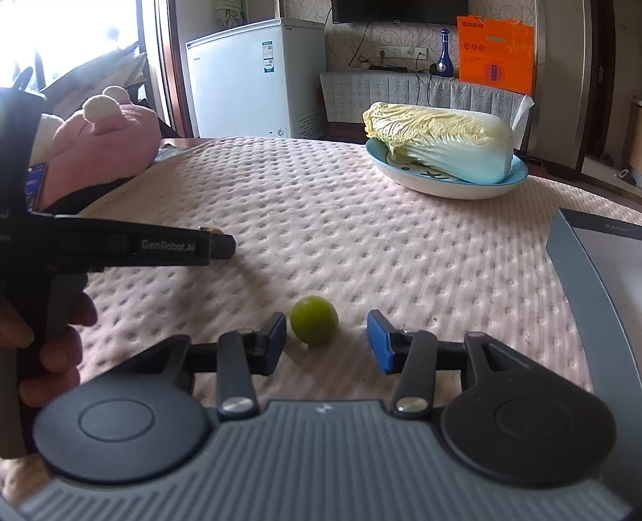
Question: Let me check the distance from the plate seen at (445, 188) to the grey box seen at (578, 287). (Unit: cm)
Answer: About 15.3 cm.

Question: For this image, is the camera closer to the grey box seen at (578, 287) or not, when compared with the point at (506, 134)?
Answer: Yes.

Question: I'm wondering how far the point at (278, 215) is from the point at (285, 73). (Unit: cm)
Answer: 151.6 cm or so.

Question: Give me the depth of the plate seen at (445, 188). (Unit: cm)
Answer: 26.3 cm.

Question: Please estimate how far the point at (555, 164) lies from the point at (439, 296). (Unit: cm)
Answer: Roughly 203.8 cm.

Question: How far is the point at (439, 296) from where the picture was taken? (Unit: cm)
Answer: Approximately 18.6 cm.

Question: please estimate depth for the point at (555, 164)
(Unit: cm)
Answer: Depth: 149.3 cm.

Question: Can you tell how far the point at (285, 73) is from the camera? (Unit: cm)
Answer: Around 145.7 cm.

